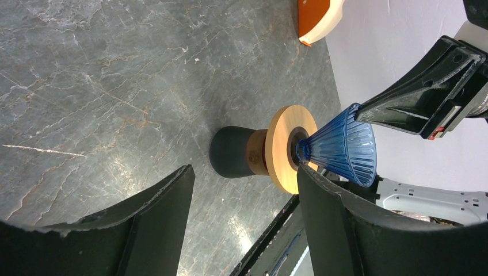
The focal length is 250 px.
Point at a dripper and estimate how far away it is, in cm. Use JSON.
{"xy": [342, 146], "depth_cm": 25.7}
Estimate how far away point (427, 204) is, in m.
0.51
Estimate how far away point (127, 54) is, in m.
0.31
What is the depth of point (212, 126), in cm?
41.1
